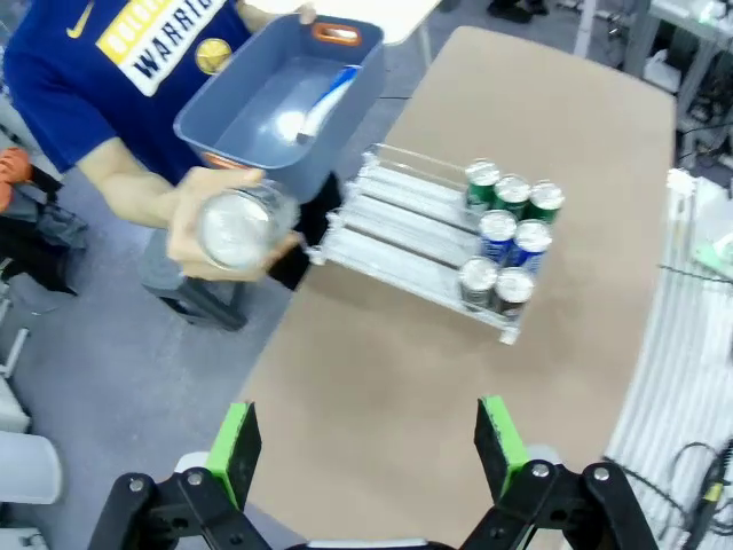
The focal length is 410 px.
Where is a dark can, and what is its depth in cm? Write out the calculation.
Position in the image: (512, 289)
Endpoints: (495, 285), (530, 298)
Apparent span = √((530 − 495)² + (298 − 285)²) = 37 px
Real span ≈ 5.2 cm
Distance = focal length × real span / apparent span = 410 × 5.2 / 37 = 57.6 cm
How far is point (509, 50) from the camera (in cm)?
87.1
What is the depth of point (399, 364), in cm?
66.3
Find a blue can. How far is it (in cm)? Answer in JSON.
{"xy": [533, 240], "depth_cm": 54.5}
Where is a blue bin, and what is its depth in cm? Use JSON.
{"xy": [243, 119], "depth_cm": 56.1}
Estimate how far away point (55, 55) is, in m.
0.368
